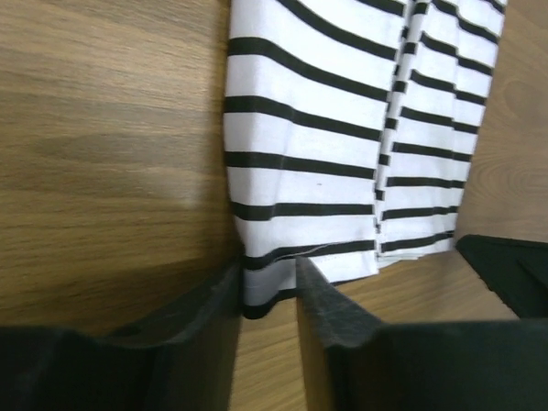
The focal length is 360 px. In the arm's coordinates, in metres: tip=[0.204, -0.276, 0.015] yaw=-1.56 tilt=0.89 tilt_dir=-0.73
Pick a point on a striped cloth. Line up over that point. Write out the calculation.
Striped cloth: at (356, 96)
Where the gripper would land: (267, 264)
Gap right in the picture ≈ 0.052 m
Gap up in the picture ≈ 0.067 m
Picture right, in the arm's axes = (cos(yaw), sin(yaw)) = (cos(-1.56), sin(-1.56)) = (0.011, -1.000)
Picture up, in the arm's axes = (-sin(yaw), cos(yaw)) = (1.000, 0.011)
Move = gap right · picture right + gap up · picture up = 0.052 · (0.011, -1.000) + 0.067 · (1.000, 0.011) = (0.068, -0.051) m
New position = tip + move = (0.204, -0.276) + (0.068, -0.051) = (0.272, -0.327) m
Length of the move = √(0.068² + (-0.051)²) = 0.085 m
Lined up before moving (within 0.02 m)? 0.085 ≥ 0.02, so no
